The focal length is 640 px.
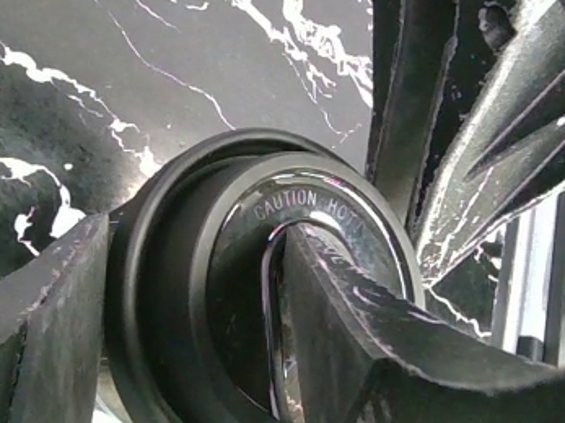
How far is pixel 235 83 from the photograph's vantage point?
0.958 ft

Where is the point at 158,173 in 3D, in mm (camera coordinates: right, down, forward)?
(-29, -9, 148)

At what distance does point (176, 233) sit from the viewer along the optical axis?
0.452ft

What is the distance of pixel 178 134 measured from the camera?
265mm

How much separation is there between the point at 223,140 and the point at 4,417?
0.098 meters

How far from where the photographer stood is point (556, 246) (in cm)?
46.6

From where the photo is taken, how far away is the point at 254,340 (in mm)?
141

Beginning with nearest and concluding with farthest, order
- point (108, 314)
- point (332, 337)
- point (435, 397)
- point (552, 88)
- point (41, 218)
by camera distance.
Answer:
point (435, 397) → point (332, 337) → point (108, 314) → point (552, 88) → point (41, 218)

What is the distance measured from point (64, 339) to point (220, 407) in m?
0.045

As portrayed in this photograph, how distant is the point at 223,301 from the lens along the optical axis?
13.8cm

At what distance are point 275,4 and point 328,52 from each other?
4.0 cm

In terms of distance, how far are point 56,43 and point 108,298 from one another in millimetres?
138

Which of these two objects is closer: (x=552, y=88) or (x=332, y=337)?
(x=332, y=337)

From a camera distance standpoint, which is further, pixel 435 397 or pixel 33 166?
pixel 33 166

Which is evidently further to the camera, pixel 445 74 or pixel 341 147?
pixel 341 147

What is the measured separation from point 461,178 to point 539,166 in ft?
0.091

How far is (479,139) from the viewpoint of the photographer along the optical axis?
0.160 metres

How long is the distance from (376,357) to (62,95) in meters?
0.189

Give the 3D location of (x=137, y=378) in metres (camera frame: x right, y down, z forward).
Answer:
(-0.030, 0.034, 0.132)

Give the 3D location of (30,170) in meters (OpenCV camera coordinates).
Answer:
(-0.090, -0.015, 0.218)

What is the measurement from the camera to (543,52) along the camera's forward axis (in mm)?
154

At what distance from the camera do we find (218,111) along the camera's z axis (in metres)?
0.283

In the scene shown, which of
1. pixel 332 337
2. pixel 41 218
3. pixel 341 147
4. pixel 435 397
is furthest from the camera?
pixel 341 147
